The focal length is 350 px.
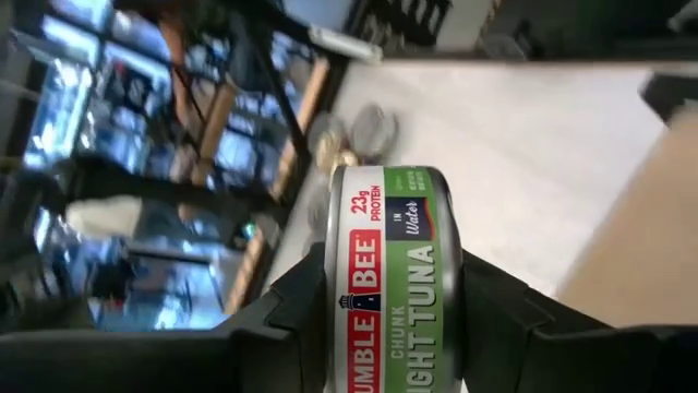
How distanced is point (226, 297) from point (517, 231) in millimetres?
3381

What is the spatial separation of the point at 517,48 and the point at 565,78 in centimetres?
5.9

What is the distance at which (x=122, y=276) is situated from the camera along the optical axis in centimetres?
370.7

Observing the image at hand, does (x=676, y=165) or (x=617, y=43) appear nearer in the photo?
(x=676, y=165)

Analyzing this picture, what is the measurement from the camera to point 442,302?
0.079 m

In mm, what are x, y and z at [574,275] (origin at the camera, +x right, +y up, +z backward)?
(111, -38, -175)

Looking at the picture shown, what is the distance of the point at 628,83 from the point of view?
1.033 feet

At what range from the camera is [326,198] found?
2.091ft

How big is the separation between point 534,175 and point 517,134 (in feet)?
0.183

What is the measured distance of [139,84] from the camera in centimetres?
288.4

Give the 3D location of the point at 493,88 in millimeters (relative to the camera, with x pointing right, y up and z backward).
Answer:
(176, 139, -439)

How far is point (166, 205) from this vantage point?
0.679 meters

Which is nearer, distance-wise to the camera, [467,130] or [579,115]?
[579,115]

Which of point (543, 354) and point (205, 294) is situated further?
point (205, 294)

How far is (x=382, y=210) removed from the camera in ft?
0.292

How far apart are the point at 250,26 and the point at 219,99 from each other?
1400mm

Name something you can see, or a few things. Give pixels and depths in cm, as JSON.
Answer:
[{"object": "label wall", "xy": [393, 241], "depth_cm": 8.4}]

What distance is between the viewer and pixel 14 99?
336.3 cm
